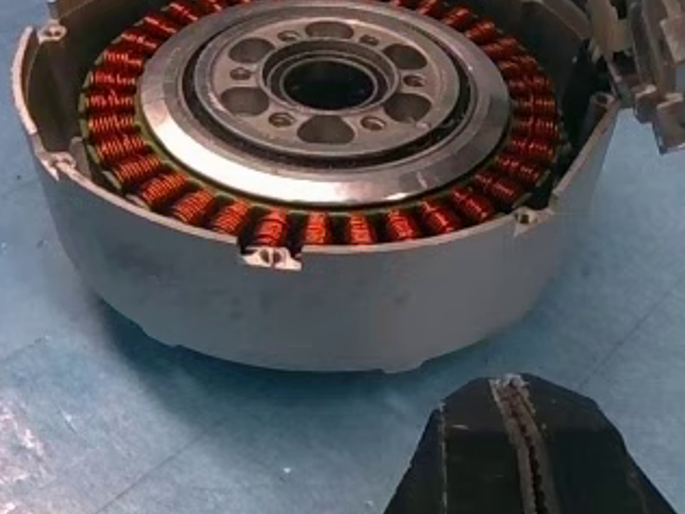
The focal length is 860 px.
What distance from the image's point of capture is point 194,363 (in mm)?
139

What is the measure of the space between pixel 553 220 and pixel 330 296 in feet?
0.114

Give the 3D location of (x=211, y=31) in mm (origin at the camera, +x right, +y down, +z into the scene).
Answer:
(-23, -40, 158)

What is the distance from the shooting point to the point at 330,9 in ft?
0.545

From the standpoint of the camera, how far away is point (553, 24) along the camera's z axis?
160mm

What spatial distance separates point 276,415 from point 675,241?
0.084 metres

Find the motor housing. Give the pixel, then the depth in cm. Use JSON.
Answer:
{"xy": [319, 159], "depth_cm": 13.4}

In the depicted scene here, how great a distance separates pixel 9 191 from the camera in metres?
0.168

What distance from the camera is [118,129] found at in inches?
5.47

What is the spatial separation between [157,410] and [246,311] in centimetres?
2.5

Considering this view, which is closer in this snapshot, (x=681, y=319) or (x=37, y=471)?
(x=37, y=471)

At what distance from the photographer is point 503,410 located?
0.083m

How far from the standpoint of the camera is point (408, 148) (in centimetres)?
13.7

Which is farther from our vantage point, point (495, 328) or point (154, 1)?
point (154, 1)

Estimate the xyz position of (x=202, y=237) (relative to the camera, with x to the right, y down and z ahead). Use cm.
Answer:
(-1.8, -0.2, 11.2)

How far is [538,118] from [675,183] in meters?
0.046

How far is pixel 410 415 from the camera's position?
0.133 m

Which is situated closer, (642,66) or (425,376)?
(642,66)
